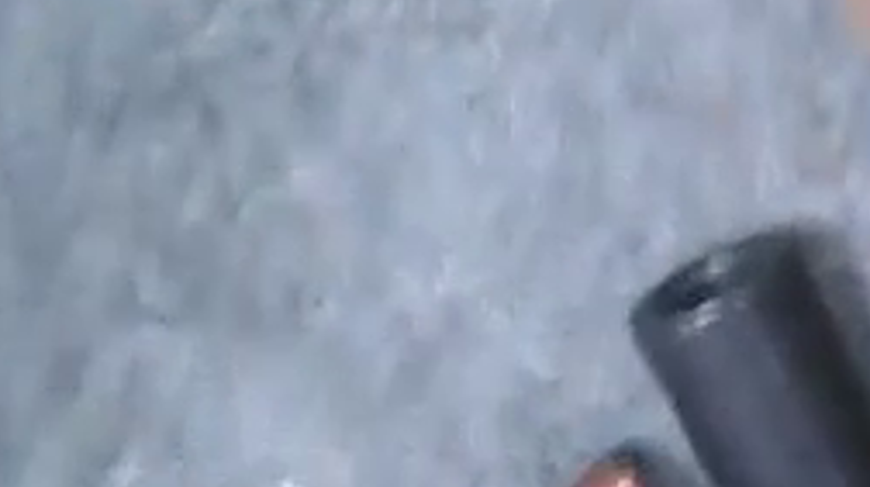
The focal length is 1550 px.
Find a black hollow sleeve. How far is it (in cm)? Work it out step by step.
Location: (737, 333)
Endpoints: (700, 461), (868, 387)
Span in pixels = √((868 - 700)² + (461 - 387)²) = 184 px
Physical span ≈ 1.7 cm
Depth = focal length × physical span / span in pixels = 1550 × 1.7 / 184 = 14.3 cm
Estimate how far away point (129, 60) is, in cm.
14.5
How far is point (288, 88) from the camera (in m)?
0.147
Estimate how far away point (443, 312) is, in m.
0.155
